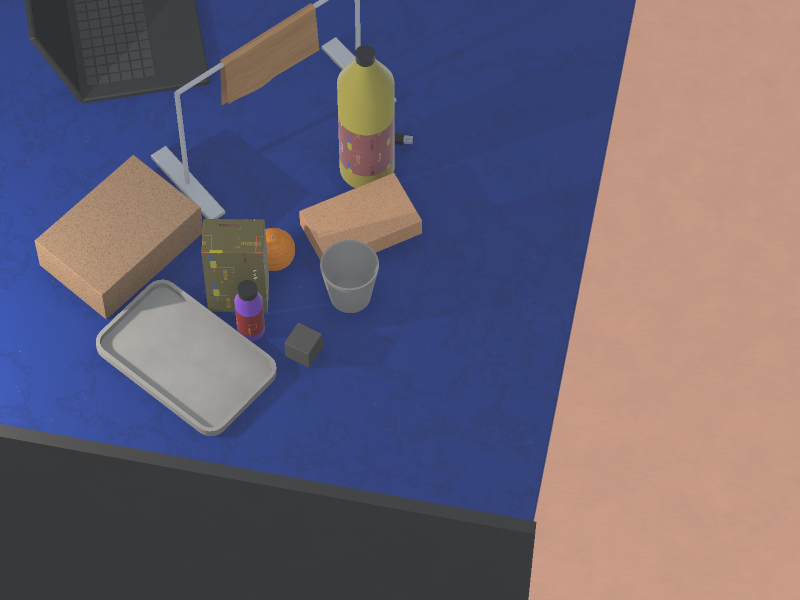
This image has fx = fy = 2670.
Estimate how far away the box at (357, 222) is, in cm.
425.2
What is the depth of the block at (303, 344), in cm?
408.4
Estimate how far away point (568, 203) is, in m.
4.264
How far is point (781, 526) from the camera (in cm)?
469.2
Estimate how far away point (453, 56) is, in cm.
441.2
